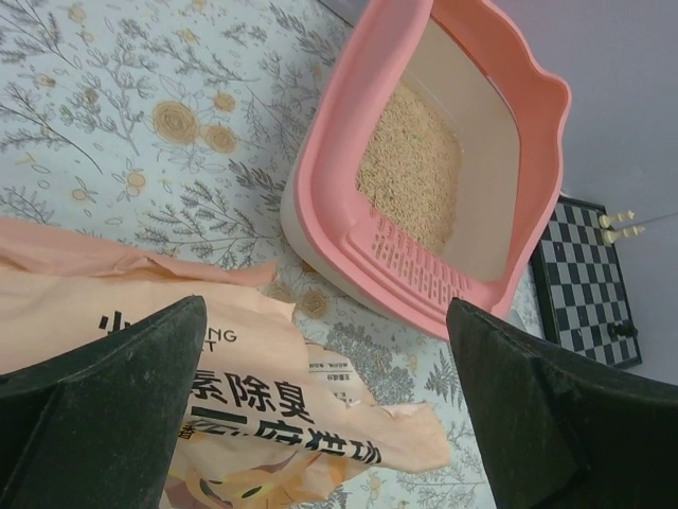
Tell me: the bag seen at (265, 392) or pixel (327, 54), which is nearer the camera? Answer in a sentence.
The bag seen at (265, 392) is closer.
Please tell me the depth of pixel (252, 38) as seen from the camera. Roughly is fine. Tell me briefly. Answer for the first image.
About 43 cm.
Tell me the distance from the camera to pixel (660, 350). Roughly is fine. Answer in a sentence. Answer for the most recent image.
It's 77 cm away.
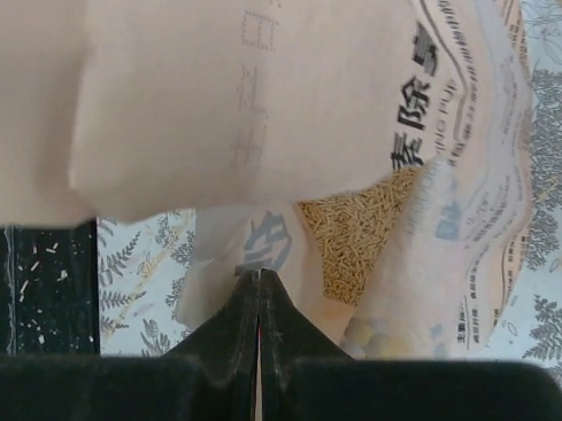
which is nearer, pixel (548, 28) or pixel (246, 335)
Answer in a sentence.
It looks like pixel (246, 335) is nearer.
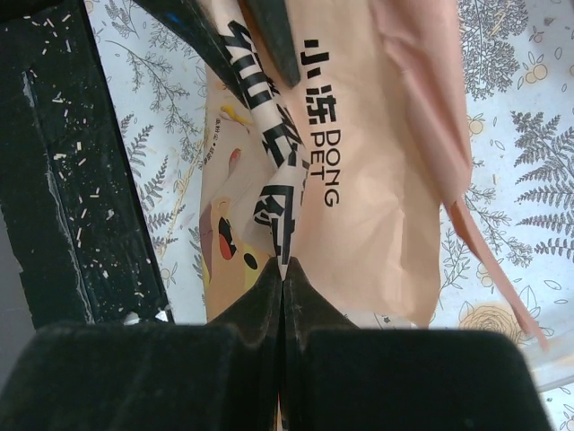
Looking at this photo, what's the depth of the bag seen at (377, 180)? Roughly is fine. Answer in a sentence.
I'd estimate 14 cm.
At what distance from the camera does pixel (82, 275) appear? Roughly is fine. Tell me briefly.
Maybe 30 cm.
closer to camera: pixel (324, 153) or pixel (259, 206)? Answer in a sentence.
Pretty sure it's pixel (259, 206).
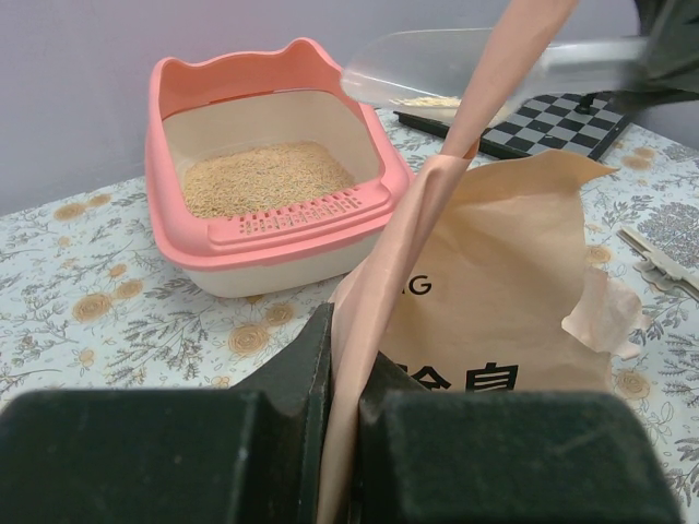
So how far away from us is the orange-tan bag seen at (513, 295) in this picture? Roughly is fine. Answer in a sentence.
The depth is 14 cm.
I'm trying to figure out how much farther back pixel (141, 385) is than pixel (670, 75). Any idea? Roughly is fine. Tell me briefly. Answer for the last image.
Approximately 16 cm.
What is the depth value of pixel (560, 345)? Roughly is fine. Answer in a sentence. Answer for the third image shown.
Its depth is about 25 cm.
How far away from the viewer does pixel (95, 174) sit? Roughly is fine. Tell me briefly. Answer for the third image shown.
Looks like 30 cm.
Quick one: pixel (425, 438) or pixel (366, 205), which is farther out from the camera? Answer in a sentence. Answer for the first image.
Pixel (366, 205) is deeper.
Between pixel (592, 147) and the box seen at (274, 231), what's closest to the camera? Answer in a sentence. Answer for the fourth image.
The box seen at (274, 231) is in front.
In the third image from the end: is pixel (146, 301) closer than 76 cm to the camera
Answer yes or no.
Yes
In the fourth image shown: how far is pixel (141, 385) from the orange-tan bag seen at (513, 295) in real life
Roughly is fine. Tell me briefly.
Best guess: 36 cm.
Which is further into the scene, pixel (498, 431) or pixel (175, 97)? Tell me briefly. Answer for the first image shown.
Probably pixel (175, 97).
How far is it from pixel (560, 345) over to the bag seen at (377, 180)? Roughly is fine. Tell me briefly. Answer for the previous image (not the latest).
roughly 23 cm
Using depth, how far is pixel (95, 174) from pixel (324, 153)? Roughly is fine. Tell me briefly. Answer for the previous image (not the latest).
Looks like 24 cm.
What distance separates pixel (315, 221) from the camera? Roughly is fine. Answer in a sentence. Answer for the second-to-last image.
Pixel (315, 221) sits about 15 cm away.
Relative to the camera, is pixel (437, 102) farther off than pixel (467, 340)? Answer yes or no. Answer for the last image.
Yes
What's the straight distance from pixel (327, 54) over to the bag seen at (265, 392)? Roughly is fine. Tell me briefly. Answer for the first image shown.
roughly 42 cm
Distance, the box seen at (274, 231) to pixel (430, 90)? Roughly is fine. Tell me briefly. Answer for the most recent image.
Roughly 19 cm in a straight line.
